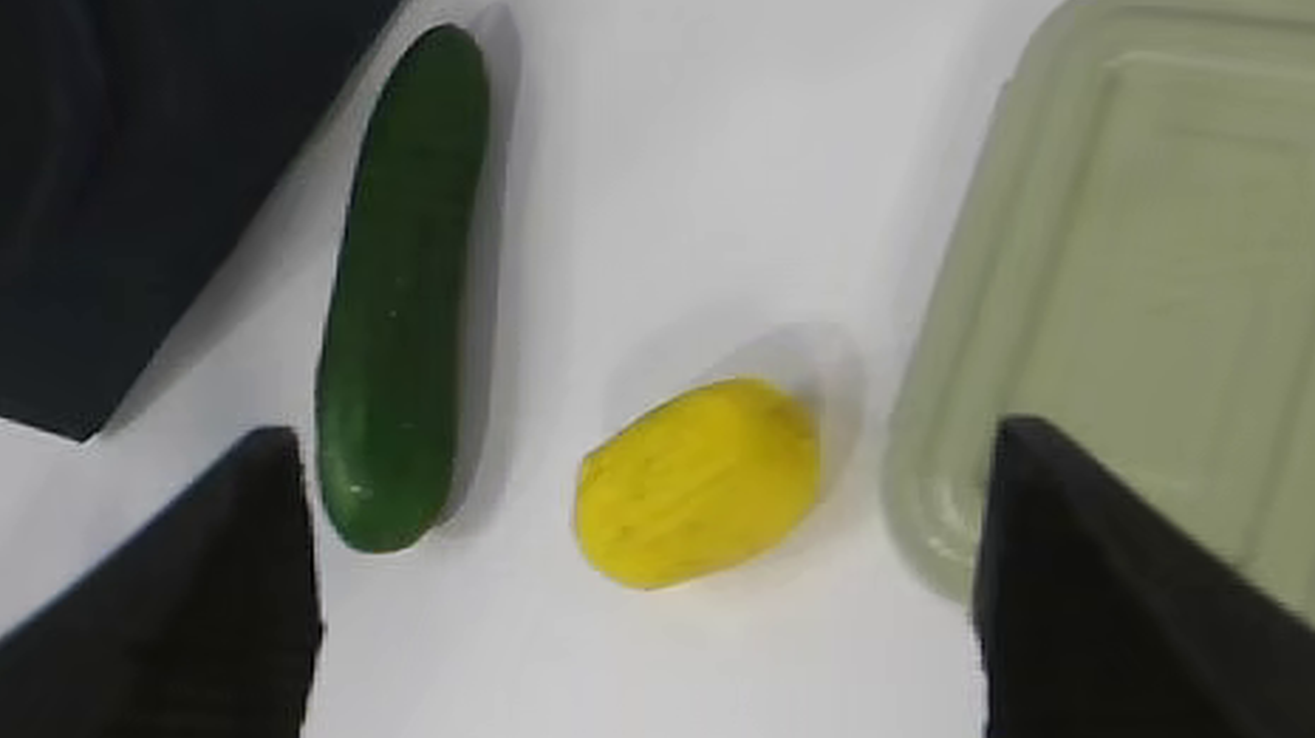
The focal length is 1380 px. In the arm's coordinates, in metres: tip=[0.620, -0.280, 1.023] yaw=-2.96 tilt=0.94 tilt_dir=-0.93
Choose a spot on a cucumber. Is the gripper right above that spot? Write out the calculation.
Cucumber: pixel (405, 292)
Where the gripper would land: (1169, 674)
Gap right in the image ≈ -0.206 m
Gap up in the image ≈ 0.121 m
Image right, in the arm's axes = (cos(yaw), sin(yaw)) = (cos(-2.96), sin(-2.96)) = (-0.984, -0.181)
Image up, in the arm's axes = (-sin(yaw), cos(yaw)) = (0.181, -0.984)
Move = gap right · image right + gap up · image up = -0.206 · (-0.984, -0.181) + 0.121 · (0.181, -0.984) = (0.225, -0.082) m
New position = tip + move = (0.620, -0.280) + (0.225, -0.082) = (0.845, -0.362) m
Length of the move = √(0.225² + (-0.082)²) = 0.239 m
Lined up (within 0.02 m)? 0.239 ≥ 0.02, so no
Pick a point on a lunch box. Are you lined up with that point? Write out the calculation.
Lunch box: pixel (1223, 278)
Where the gripper would land: (1169, 674)
Gap right in the image ≈ 0.033 m
Gap up in the image ≈ 0.067 m
Image right, in the arm's axes = (cos(yaw), sin(yaw)) = (cos(-2.96), sin(-2.96)) = (-0.984, -0.181)
Image up, in the arm's axes = (-sin(yaw), cos(yaw)) = (0.181, -0.984)
Move = gap right · image right + gap up · image up = 0.033 · (-0.984, -0.181) + 0.067 · (0.181, -0.984) = (-0.020, -0.072) m
New position = tip + move = (0.620, -0.280) + (-0.020, -0.072) = (0.600, -0.352) m
Length of the move = √((-0.020)² + (-0.072)²) = 0.075 m
Lined up (within 0.02 m)? 0.075 ≥ 0.02, so no
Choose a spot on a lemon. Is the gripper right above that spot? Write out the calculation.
Lemon: pixel (697, 482)
Where the gripper would land: (1169, 674)
Gap right in the image ≈ -0.098 m
Gap up in the image ≈ 0.047 m
Image right, in the arm's axes = (cos(yaw), sin(yaw)) = (cos(-2.96), sin(-2.96)) = (-0.984, -0.181)
Image up, in the arm's axes = (-sin(yaw), cos(yaw)) = (0.181, -0.984)
Move = gap right · image right + gap up · image up = -0.098 · (-0.984, -0.181) + 0.047 · (0.181, -0.984) = (0.105, -0.029) m
New position = tip + move = (0.620, -0.280) + (0.105, -0.029) = (0.725, -0.309) m
Length of the move = √(0.105² + (-0.029)²) = 0.109 m
Lined up (within 0.02 m)? 0.109 ≥ 0.02, so no
